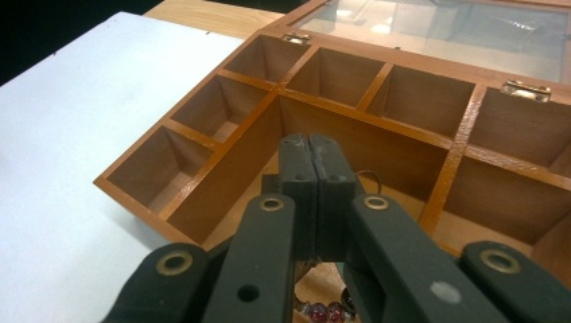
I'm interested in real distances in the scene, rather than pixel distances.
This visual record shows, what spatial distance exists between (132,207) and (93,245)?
0.081m

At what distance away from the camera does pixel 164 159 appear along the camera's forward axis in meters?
0.230

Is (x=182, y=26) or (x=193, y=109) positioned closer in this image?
(x=193, y=109)

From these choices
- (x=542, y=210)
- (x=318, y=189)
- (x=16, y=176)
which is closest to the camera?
(x=318, y=189)

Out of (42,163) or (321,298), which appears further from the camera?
(42,163)

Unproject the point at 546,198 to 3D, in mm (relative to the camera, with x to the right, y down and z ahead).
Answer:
(139, 20, 155)

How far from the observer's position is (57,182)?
269 mm

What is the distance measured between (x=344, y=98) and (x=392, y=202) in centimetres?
20.6

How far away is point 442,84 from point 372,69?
0.172ft

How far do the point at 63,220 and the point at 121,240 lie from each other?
0.209 ft

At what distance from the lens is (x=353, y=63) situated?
239mm

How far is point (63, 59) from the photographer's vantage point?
410 millimetres

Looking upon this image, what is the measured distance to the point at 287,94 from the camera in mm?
215

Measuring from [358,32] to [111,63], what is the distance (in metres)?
0.317

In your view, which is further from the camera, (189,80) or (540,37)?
(189,80)

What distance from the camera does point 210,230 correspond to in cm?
20.9

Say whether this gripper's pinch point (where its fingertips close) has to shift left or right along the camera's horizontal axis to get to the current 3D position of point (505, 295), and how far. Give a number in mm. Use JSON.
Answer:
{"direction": "right", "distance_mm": 29}

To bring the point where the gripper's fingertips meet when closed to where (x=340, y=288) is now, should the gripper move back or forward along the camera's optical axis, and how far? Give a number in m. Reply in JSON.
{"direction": "forward", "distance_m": 0.065}

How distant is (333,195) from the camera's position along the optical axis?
8.2 centimetres

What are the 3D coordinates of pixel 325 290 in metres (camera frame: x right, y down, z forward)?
(0.024, 0.078, 0.177)

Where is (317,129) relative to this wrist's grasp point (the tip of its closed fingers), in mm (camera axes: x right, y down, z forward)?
(15, -30, 108)

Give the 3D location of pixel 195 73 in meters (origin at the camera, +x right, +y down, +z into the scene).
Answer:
(-0.104, -0.103, 0.342)

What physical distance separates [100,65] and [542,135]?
472 mm

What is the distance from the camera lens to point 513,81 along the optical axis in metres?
0.194

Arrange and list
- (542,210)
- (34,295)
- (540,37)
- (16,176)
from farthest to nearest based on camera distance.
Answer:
(16,176)
(540,37)
(34,295)
(542,210)

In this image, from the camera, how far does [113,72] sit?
370 millimetres

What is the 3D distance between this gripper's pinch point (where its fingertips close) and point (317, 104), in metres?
0.104
